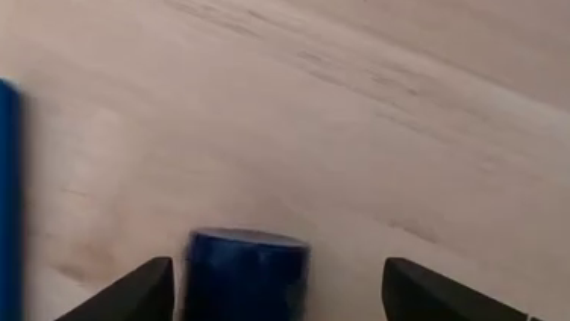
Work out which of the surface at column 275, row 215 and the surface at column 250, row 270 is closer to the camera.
The surface at column 250, row 270
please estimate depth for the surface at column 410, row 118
13.6 centimetres
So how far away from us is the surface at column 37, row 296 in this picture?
12.4 centimetres
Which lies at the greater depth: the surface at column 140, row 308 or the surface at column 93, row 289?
The surface at column 93, row 289
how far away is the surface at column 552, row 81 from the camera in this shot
13.9 centimetres
